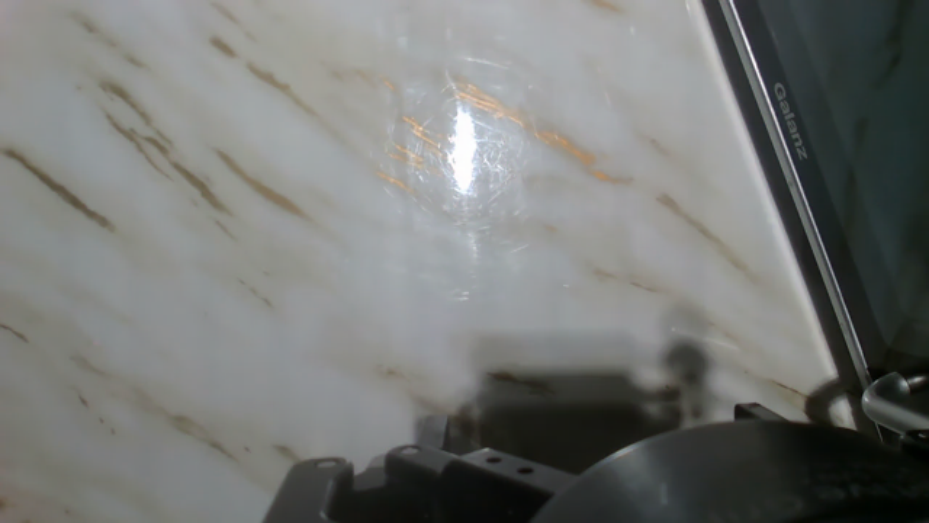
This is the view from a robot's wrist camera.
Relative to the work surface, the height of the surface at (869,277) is 20 millimetres.
